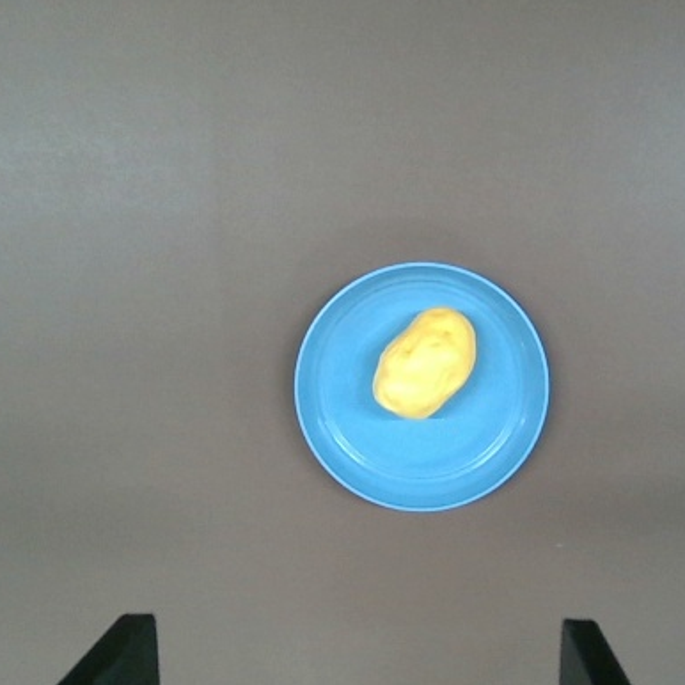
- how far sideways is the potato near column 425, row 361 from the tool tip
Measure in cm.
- 2.5 centimeters to the right.
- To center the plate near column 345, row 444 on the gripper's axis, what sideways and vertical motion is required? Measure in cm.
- 4.0 centimeters to the left and 3.8 centimeters down.
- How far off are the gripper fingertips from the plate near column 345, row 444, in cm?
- 40.6 centimeters.
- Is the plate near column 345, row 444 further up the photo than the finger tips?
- Yes.
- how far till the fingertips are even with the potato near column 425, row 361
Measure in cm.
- 35.2 centimeters.
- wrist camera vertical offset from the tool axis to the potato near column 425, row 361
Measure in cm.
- 3.5 centimeters up.
